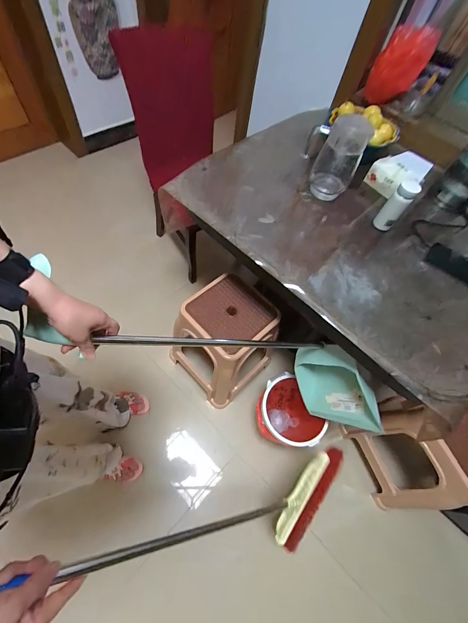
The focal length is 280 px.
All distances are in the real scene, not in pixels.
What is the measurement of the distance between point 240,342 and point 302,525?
2.033 ft

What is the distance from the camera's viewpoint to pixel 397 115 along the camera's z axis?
3.196 feet

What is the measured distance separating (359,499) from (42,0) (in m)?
2.574

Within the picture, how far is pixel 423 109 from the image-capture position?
0.949 metres

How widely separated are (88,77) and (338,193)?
1534 millimetres

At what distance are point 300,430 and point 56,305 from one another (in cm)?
102.6

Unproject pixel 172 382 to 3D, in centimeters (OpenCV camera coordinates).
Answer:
(-29.1, 33.6, 130.7)

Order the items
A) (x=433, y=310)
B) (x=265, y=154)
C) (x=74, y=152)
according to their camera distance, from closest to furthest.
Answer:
(x=433, y=310) → (x=265, y=154) → (x=74, y=152)

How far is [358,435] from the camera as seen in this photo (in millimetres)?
1171

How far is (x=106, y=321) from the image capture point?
48.5cm

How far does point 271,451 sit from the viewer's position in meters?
1.164

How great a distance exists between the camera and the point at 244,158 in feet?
3.157

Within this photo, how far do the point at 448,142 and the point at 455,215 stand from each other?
391 millimetres

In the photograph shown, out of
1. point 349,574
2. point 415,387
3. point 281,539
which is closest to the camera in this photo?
point 415,387

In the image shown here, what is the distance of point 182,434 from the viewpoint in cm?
124.2

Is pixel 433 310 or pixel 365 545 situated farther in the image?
pixel 365 545

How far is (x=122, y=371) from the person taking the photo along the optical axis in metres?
1.292

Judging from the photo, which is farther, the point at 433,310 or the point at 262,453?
the point at 262,453

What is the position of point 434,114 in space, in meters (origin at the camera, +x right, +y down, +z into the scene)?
(0.697, -0.687, 0.959)

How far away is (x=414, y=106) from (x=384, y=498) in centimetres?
147.8

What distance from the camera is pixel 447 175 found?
2.779 ft

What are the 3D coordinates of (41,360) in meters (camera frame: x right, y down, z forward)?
(-0.436, 0.111, 0.625)

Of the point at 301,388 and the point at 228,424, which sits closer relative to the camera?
the point at 301,388
